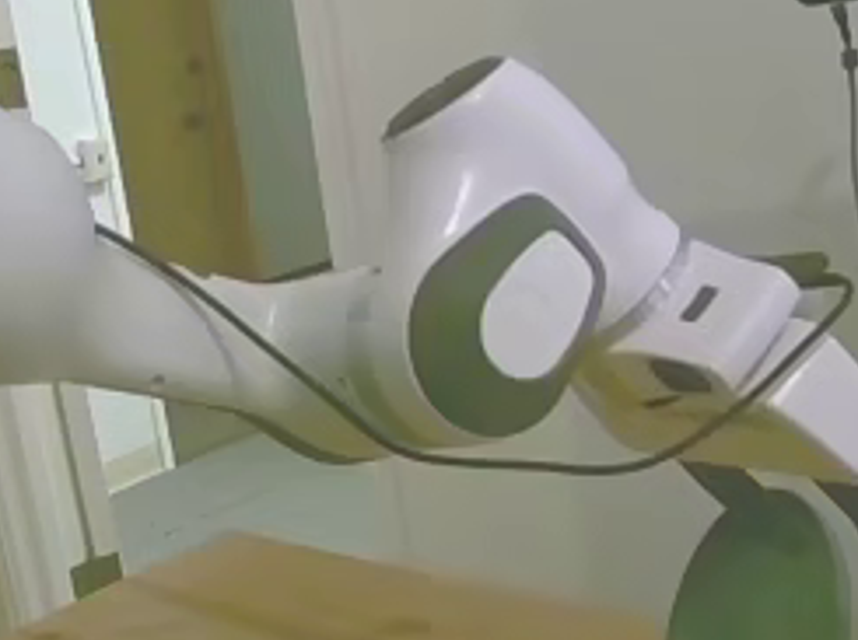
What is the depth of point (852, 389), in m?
0.625
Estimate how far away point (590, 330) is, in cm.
60.1
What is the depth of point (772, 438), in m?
0.662
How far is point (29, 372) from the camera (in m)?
0.502
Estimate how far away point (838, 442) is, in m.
0.622
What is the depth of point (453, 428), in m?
0.583
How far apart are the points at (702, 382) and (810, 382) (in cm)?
4.8
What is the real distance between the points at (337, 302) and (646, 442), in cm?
23.2
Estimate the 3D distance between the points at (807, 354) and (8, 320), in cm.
35.0
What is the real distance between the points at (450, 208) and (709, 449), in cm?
22.0
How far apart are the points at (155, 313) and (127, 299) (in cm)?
1.7
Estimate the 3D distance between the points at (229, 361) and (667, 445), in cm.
25.8
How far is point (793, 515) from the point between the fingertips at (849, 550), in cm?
4.3
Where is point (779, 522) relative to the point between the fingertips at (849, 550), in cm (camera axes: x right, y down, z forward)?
-3.2, -1.3, 2.8
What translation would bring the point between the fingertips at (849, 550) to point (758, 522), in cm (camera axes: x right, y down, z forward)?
-4.5, -1.3, 2.5
